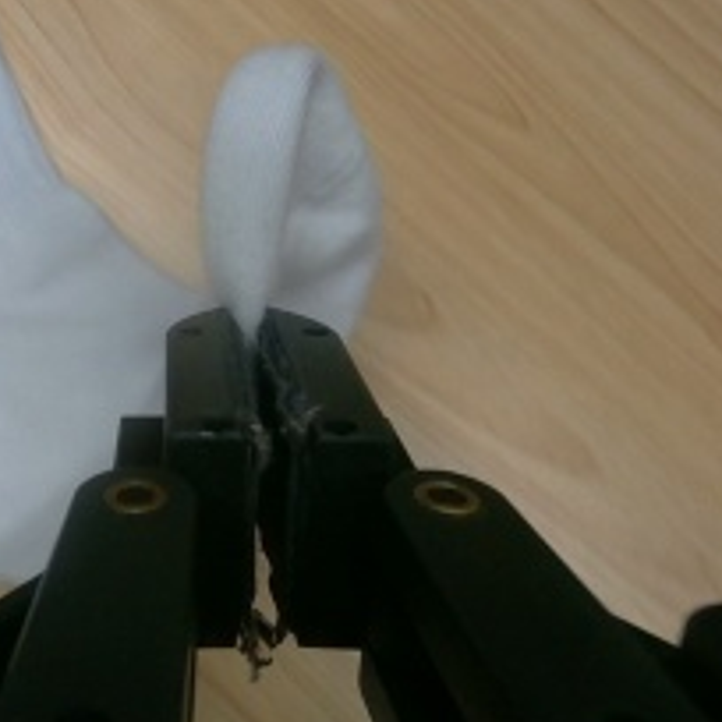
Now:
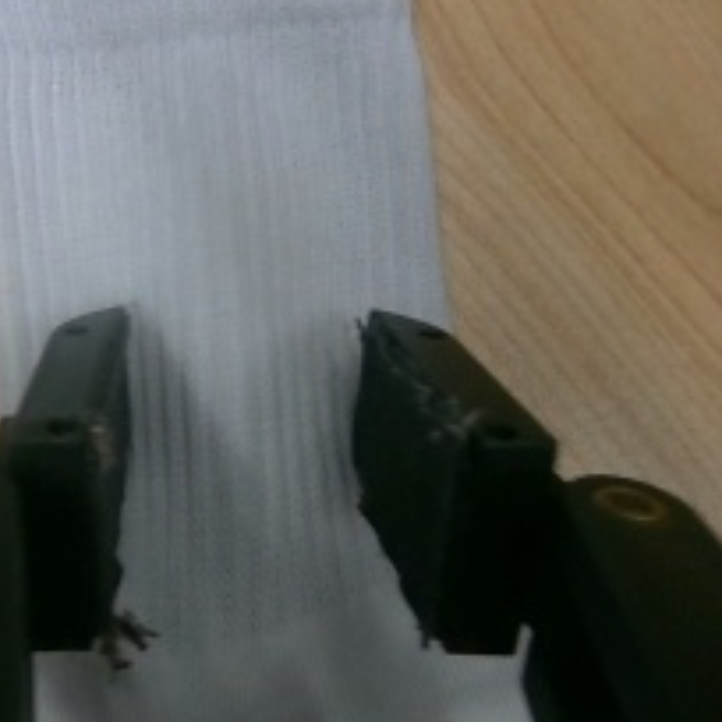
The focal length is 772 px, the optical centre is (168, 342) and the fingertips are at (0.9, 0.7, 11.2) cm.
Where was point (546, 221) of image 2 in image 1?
[144, 204]
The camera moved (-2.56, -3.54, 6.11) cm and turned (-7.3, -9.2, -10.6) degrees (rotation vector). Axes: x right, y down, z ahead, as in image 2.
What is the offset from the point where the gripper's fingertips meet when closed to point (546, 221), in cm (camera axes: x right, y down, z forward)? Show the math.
Same point in image 1: (144, 204)
Lens distortion: small
Corrected for the turn = (144, 204) rotated by (7.3, 9.2, 10.6) degrees = (306, 107)
Disparity in x = 306 − 546 = -240 px
Pixels from centre = 306 − 168 = 138 px
Depth = (focal length × move right − pixels from centre × move ahead) / disparity = (772 × (-2.56) − 138 × 6.11) / (-240) = (-1976.32 − 843.18) / (-240) = -2819.5 / (-240) = 11.7 cm
Right of the camera = (x − centre x) × depth / focal length = (546 − 168) × 11.7 / 772 = 5.7 cm
Down from the camera = (y − centre y) × depth / focal length = (221 − 342) × 11.7 / 772 = -1.8 cm
From the fingertips = (right, down, depth) − fingertips = (5.7, -1.8, 11.7) − (0.9, 0.7, 11.2) = (4.8, -2.5, 0.5) cm
Between the fingers? no
